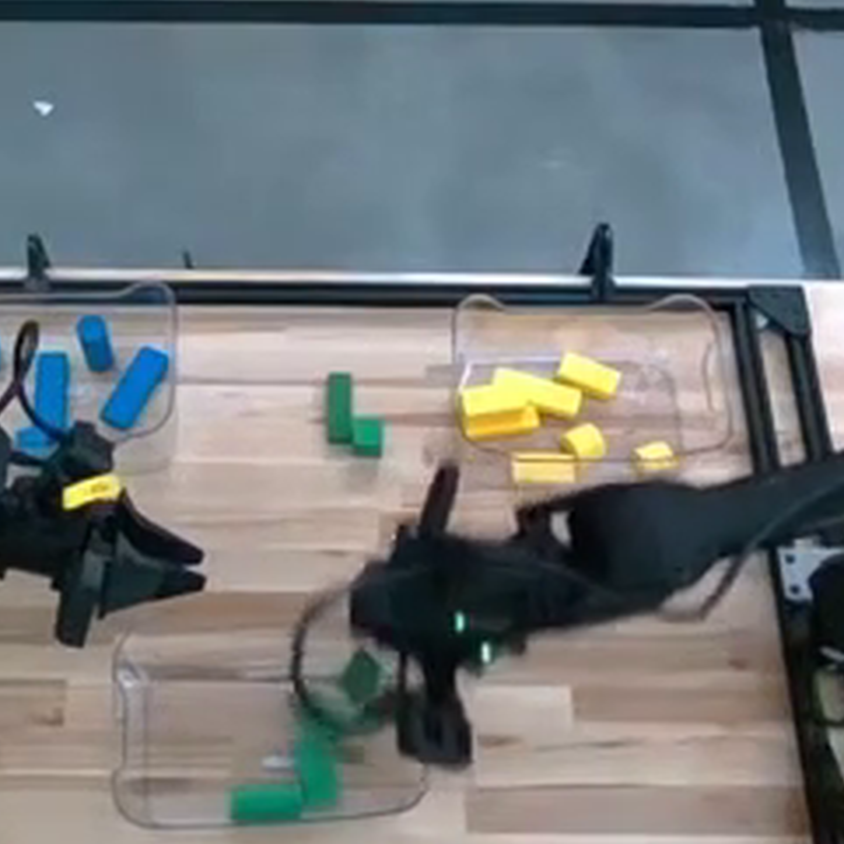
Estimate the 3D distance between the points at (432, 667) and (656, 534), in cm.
18.8
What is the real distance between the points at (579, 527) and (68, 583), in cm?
32.0
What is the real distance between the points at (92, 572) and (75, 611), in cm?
2.7
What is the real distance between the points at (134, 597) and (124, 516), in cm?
6.5
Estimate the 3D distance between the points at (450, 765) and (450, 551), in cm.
16.5
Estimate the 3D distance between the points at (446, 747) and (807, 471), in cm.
27.9
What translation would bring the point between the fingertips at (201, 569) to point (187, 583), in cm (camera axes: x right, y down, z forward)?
-0.8, 0.8, -2.2
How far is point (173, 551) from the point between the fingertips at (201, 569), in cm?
2.7
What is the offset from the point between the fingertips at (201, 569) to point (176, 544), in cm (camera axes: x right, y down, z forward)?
-1.9, -1.8, 0.7
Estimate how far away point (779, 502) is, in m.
0.649
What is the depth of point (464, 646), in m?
0.737
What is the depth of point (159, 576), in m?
0.785
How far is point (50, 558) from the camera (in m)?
0.769
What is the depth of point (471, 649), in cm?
73.7
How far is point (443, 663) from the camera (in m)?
0.755
